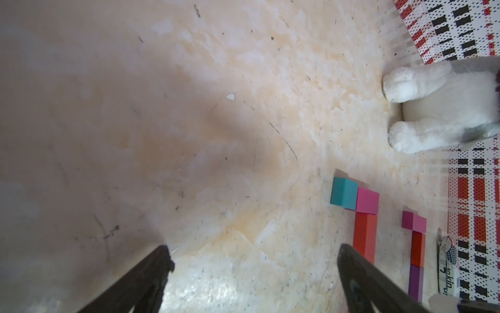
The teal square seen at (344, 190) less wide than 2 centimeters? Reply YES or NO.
NO
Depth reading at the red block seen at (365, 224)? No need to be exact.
22 centimeters
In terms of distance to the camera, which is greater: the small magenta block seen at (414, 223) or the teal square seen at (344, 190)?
The small magenta block
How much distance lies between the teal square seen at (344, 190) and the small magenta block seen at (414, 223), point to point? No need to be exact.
25 centimeters
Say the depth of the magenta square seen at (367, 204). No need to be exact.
22 centimeters
